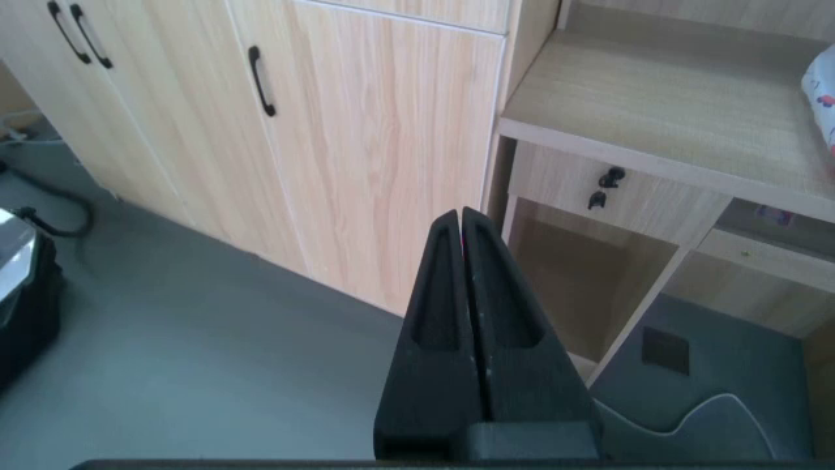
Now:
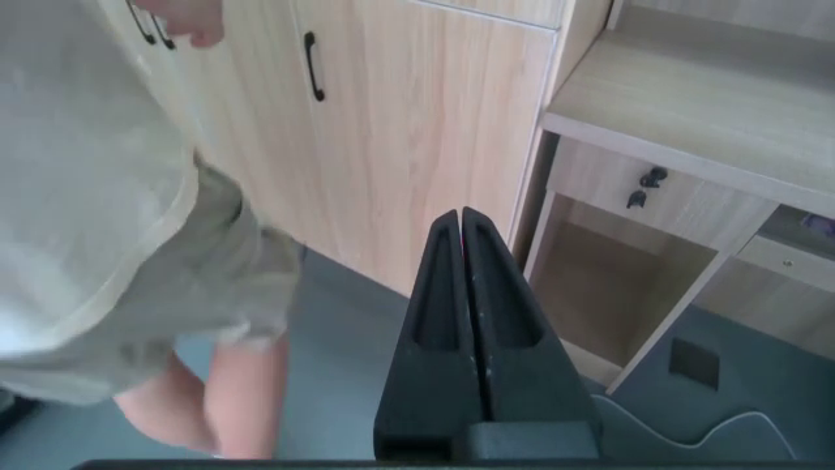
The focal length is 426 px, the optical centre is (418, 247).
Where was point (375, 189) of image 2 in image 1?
[336, 203]
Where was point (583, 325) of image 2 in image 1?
[556, 323]
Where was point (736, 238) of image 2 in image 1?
[695, 232]
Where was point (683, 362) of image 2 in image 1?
[654, 351]
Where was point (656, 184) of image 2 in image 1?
[615, 184]
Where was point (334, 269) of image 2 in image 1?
[303, 285]
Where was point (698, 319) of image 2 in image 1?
[666, 308]
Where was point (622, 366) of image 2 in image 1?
[597, 360]
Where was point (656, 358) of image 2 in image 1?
[629, 349]
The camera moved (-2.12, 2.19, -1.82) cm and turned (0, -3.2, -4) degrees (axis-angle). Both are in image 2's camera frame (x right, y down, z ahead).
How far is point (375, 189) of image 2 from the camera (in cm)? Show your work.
Same point in image 1: (336, 203)
Lens distortion: small
Without the rotation = (336, 203) rotated by (0, 3.2, 4) degrees = (364, 199)
Parallax in x = 364 − 375 = -11 px
Pixels from centre = 364 − 418 = -54 px
Depth = (focal length × move right − pixels from centre × move ahead) ÷ parallax = (426 × (-2.12) − (-54) × (-1.82)) ÷ (-11) = (-903.12 − 98.28) ÷ (-11) = -1001.4 ÷ (-11) = 91.0 cm
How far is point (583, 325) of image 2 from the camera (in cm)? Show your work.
Same point in image 1: (556, 323)
Lens distortion: small
Without the rotation = (556, 323) rotated by (0, 3.2, 4) degrees = (577, 335)
Parallax in y = 335 − 325 = 10 px
Pixels from centre = 335 − 247 = 88 px
Depth = (focal length × move down − pixels from centre × move ahead) ÷ parallax = (426 × 2.19 − 88 × (-1.82)) ÷ 10 = (932.94 − (-160.16)) ÷ 10 = 1093.1 ÷ 10 = 109.3 cm
